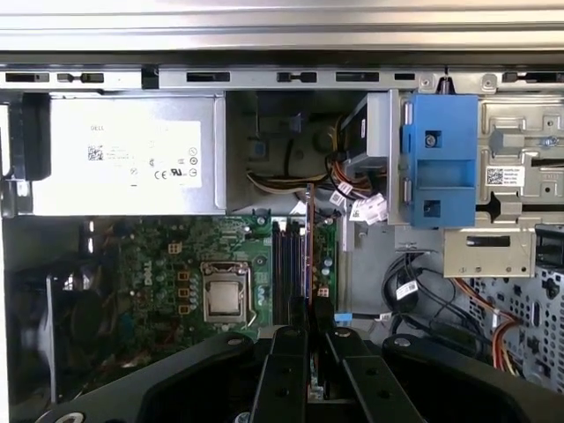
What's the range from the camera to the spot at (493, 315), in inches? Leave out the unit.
13.4
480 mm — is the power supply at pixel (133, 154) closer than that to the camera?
Yes
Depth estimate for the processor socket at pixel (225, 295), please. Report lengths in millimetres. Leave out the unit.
373
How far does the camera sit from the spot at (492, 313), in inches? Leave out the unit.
13.3
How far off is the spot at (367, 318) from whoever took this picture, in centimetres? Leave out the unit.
37.1
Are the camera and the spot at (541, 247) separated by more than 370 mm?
No
